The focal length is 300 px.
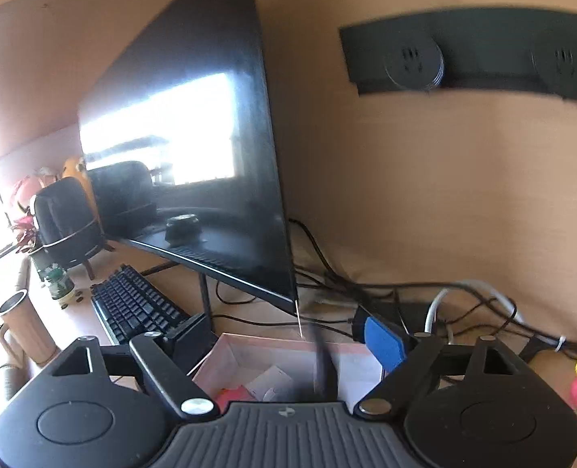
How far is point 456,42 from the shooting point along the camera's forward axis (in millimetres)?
206

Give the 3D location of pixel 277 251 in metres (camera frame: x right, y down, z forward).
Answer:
(-0.012, 0.018, 0.318)

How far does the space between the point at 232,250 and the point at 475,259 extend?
29.9 cm

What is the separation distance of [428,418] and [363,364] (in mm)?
269

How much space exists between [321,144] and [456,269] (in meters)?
0.234

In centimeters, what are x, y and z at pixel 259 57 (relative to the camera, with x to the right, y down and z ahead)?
(-2.7, -16.5, 24.5)

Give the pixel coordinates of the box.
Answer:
(242, 350)

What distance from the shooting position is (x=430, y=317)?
0.283 meters

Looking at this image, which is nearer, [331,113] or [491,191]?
[491,191]

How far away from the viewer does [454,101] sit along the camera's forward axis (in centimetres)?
24.9

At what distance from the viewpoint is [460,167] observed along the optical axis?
0.277 m

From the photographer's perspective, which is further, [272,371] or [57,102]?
[57,102]

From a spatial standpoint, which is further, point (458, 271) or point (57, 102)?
point (57, 102)

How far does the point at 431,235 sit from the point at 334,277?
6.83 inches

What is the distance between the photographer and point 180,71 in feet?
1.080

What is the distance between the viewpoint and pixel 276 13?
12.73 inches

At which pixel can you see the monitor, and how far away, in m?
(201,157), 0.358 m

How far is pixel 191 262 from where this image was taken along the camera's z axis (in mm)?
471

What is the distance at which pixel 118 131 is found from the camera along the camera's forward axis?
1.674ft
